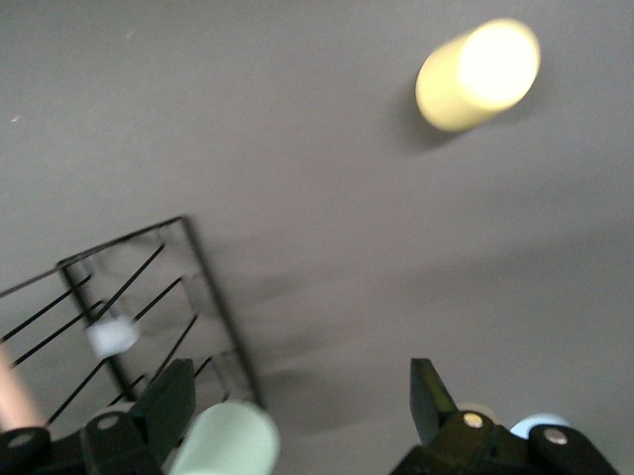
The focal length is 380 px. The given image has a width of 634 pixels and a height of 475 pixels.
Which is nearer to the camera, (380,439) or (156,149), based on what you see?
(156,149)

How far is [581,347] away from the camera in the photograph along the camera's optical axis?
40.2cm

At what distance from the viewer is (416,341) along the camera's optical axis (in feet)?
1.307

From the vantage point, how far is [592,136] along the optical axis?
355 mm

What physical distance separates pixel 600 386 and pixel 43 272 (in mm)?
595

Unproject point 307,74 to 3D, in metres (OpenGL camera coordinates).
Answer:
(-0.011, 0.147, -0.341)

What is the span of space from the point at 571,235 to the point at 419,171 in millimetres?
166

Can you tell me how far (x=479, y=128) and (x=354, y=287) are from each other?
192mm

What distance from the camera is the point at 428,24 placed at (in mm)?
333

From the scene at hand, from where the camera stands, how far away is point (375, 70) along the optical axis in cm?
34.1

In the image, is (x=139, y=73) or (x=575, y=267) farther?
(x=575, y=267)

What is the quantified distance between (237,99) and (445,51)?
0.592 ft

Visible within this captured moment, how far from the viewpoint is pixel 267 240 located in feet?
1.226

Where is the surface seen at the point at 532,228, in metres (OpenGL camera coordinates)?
(0.209, 0.011, -0.373)

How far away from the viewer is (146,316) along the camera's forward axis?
0.388 metres

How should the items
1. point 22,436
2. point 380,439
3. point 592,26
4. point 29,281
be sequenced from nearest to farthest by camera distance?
point 22,436 → point 592,26 → point 29,281 → point 380,439

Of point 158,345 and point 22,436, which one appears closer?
point 22,436

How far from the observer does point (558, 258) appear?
380 millimetres

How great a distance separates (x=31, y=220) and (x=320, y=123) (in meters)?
0.293

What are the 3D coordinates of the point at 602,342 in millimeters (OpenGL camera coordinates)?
(299, -110, -401)

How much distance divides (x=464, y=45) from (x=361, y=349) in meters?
0.291

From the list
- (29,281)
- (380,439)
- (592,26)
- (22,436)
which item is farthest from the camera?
(380,439)

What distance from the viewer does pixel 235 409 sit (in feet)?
1.046
